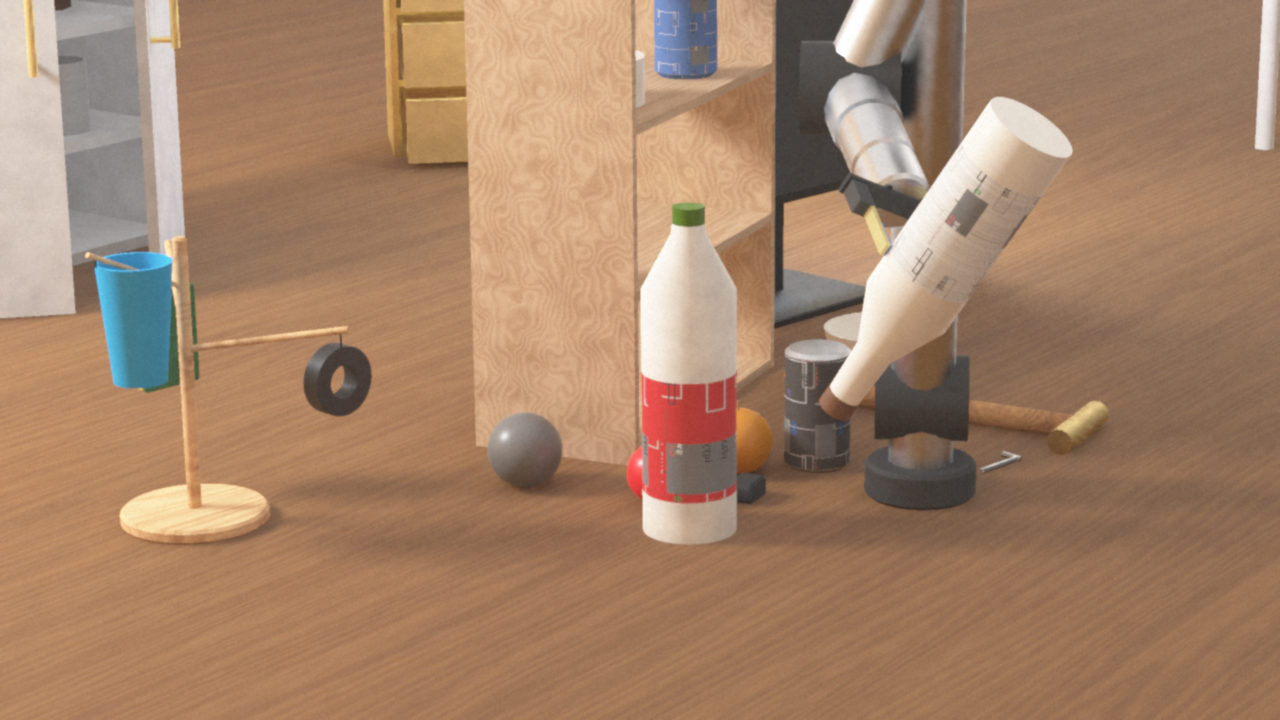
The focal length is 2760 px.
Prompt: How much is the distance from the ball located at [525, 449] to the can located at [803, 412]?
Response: 0.28 meters

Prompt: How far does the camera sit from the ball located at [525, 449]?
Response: 2.68 meters

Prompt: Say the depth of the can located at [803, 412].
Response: 2.73 meters

